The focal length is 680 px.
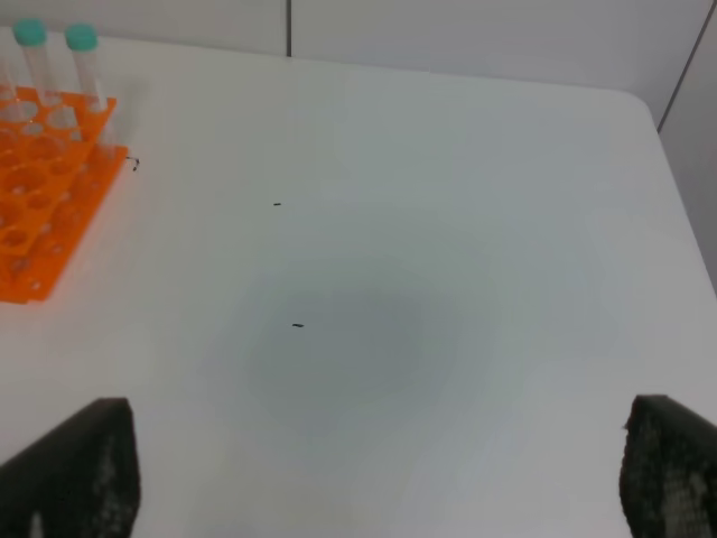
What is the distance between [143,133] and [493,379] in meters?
0.367

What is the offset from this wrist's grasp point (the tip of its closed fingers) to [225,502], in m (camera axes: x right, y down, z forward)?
(-0.078, 0.101, 0.266)

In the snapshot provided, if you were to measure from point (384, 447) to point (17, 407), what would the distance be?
8.81 inches

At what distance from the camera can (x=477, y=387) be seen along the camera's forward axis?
1.472 ft

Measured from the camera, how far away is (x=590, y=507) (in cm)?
39.9

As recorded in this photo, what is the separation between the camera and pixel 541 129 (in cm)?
64.4

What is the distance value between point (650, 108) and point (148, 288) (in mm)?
538

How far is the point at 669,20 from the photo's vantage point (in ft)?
2.124

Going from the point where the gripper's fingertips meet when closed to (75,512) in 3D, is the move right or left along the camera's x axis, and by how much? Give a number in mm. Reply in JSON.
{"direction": "left", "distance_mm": 43}

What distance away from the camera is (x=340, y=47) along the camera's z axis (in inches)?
27.17

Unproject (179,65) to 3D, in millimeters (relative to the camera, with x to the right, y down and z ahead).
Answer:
(-177, -200, 674)

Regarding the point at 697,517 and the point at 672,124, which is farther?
the point at 672,124

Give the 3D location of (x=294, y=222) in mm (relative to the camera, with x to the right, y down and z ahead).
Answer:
(-53, -38, 539)

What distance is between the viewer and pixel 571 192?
586 millimetres

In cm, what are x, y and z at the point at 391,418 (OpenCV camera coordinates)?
(1.9, 9.3, 42.9)

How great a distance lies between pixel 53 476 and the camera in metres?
0.090

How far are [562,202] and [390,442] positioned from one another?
27.3 centimetres

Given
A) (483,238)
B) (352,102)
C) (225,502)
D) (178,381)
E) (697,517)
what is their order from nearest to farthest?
(697,517), (225,502), (178,381), (483,238), (352,102)

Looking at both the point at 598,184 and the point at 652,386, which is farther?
the point at 598,184

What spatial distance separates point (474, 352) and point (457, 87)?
1.051ft

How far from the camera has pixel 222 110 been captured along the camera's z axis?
0.630 meters

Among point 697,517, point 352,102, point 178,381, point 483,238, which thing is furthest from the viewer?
point 352,102

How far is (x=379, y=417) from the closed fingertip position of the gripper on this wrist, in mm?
315

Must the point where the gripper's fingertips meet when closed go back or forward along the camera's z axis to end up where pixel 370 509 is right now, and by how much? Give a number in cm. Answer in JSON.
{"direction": "forward", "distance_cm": 26.9}

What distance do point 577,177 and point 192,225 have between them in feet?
1.086

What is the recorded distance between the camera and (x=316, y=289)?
495 mm
